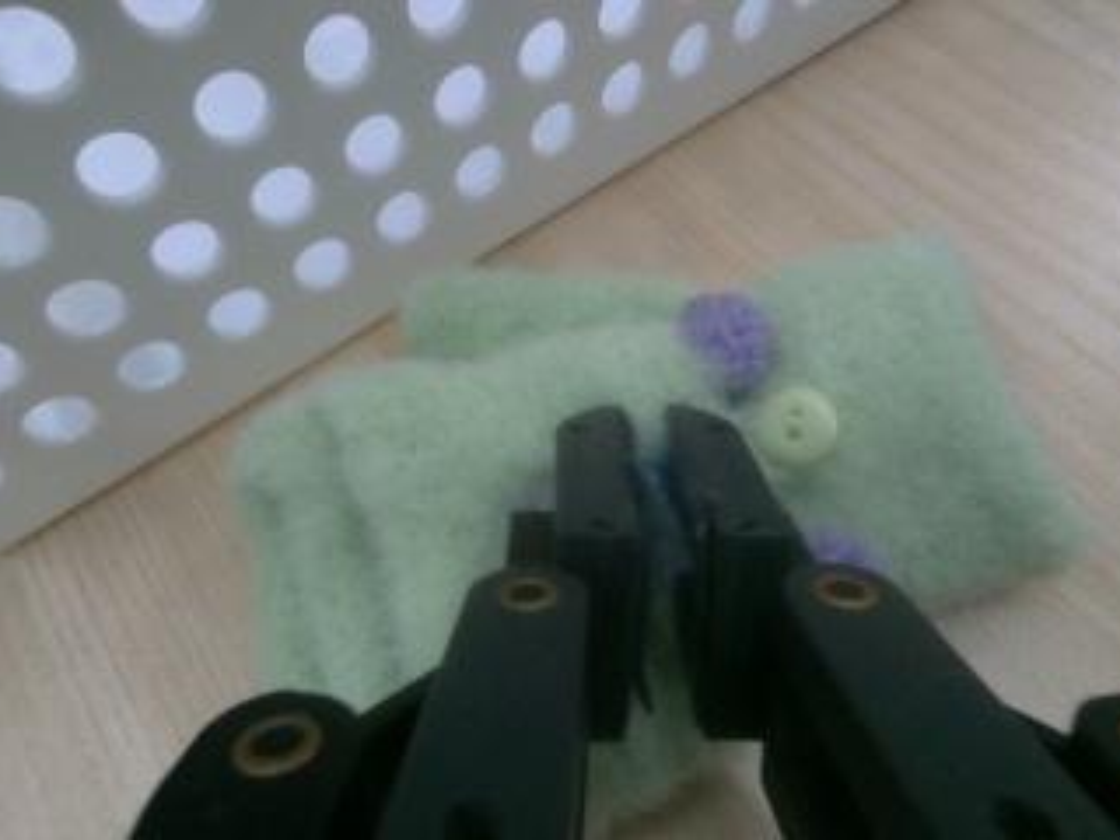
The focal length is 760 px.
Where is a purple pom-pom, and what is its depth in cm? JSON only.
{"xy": [726, 334], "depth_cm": 9.8}
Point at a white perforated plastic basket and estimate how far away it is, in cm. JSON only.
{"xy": [155, 183], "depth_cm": 9.4}
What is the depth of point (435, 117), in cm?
11.3
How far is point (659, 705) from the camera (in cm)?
8.5
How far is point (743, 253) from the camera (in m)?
0.144
